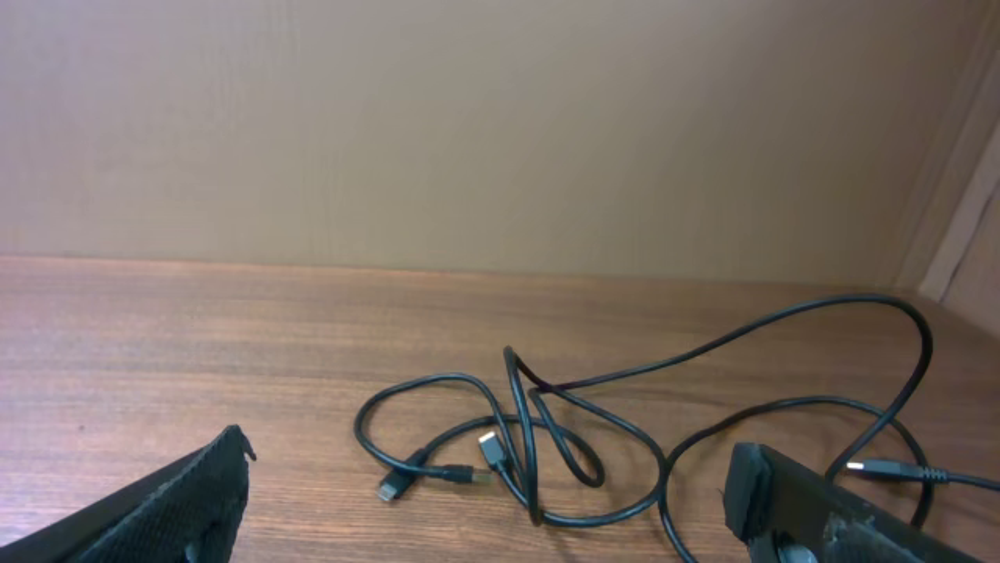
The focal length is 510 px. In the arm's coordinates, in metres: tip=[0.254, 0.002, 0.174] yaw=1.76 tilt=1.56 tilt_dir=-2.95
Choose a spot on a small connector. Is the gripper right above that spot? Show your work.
Small connector: at (886, 469)
Going straight down, the gripper lands: below the image
Error right in the image ≈ 0.273 m
Error up in the image ≈ 0.186 m
Image right, in the arm's axes = (cos(yaw), sin(yaw)) = (cos(1.76), sin(1.76)) = (-0.188, 0.982)
Image up, in the arm's axes = (-sin(yaw), cos(yaw)) = (-0.982, -0.188)
Move = error right × image right + error up × image up = 0.273 × (-0.188, 0.982) + 0.186 × (-0.982, -0.188) = (-0.234, 0.233) m
New position = tip + move = (0.254, 0.002) + (-0.234, 0.233) = (0.020, 0.235) m
Distance to move = √((-0.234)² + 0.233²) = 0.330 m
Lined up (within 0.02 m)? 0.330 ≥ 0.02, so no
